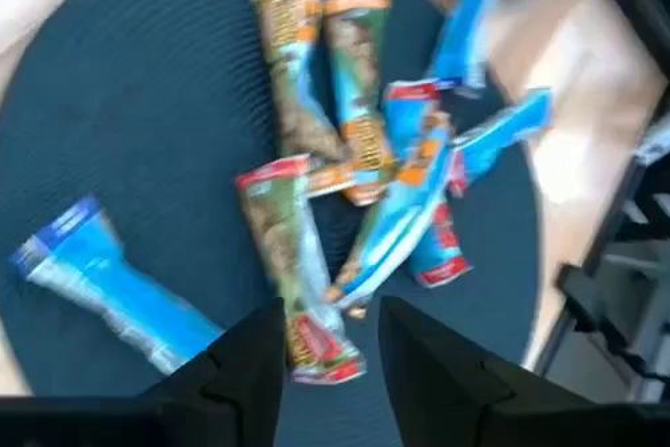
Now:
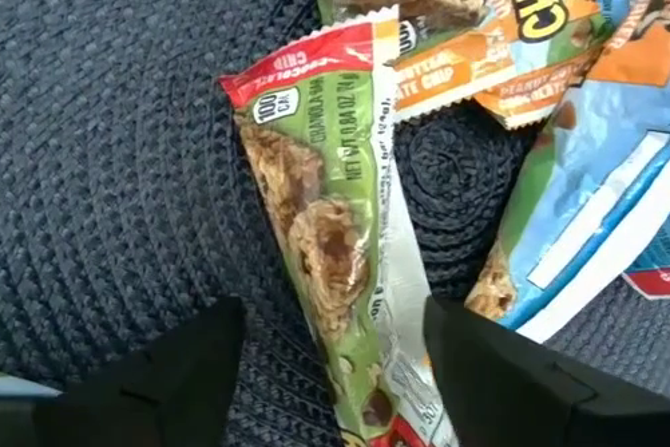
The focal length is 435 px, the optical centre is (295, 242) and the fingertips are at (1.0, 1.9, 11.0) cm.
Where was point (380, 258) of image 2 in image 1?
[302, 248]
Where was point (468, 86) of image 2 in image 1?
[338, 185]
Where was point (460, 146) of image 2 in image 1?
[338, 209]
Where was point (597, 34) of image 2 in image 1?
[390, 168]
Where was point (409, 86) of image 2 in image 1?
[314, 183]
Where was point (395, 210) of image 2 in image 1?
[309, 230]
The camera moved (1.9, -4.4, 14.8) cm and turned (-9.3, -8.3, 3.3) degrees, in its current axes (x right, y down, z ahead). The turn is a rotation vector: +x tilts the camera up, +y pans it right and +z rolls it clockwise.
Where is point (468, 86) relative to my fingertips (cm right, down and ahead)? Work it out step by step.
In image 1: (338, 185)
Lens distortion: small
Without the rotation = (338, 185) rotated by (9.3, 8.3, -3.3) degrees = (400, 104)
Shift in x = 400 - 468 = -68 px
Pixels from centre = 400 - 295 = 105 px
Depth = (focal length * move right - pixels from centre * move ahead) / shift = (435 * 1.9 - 105 * 14.8) / (-68) = (826.5 - 1554) / (-68) = -727.5 / (-68) = 10.7 cm
Right of the camera = (x - centre x) * depth / focal length = (468 - 295) * 10.7 / 435 = 4.3 cm
Down from the camera = (y - centre y) * depth / focal length = (86 - 242) * 10.7 / 435 = -3.8 cm
From the fingertips = (right, down, depth) - fingertips = (4.3, -3.8, 10.7) - (1.0, 1.9, 11.0) = (3.3, -5.7, -0.3) cm
Would closing now pinch that exact spot? no
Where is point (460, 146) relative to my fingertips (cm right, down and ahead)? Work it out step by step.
In image 1: (338, 209)
Lens distortion: small
Without the rotation = (338, 209) rotated by (9.3, 8.3, -3.3) degrees = (401, 130)
Shift in x = 401 - 460 = -59 px
Pixels from centre = 401 - 295 = 106 px
Depth = (focal length * move right - pixels from centre * move ahead) / shift = (435 * 1.9 - 106 * 14.8) / (-59) = (826.5 - 1568.8) / (-59) = -742.3 / (-59) = 12.6 cm
Right of the camera = (x - centre x) * depth / focal length = (460 - 295) * 12.6 / 435 = 4.8 cm
Down from the camera = (y - centre y) * depth / focal length = (146 - 242) * 12.6 / 435 = -2.8 cm
From the fingertips = (right, down, depth) - fingertips = (4.8, -2.8, 12.6) - (1.0, 1.9, 11.0) = (3.8, -4.7, 1.6) cm
Would closing now pinch that exact spot? no
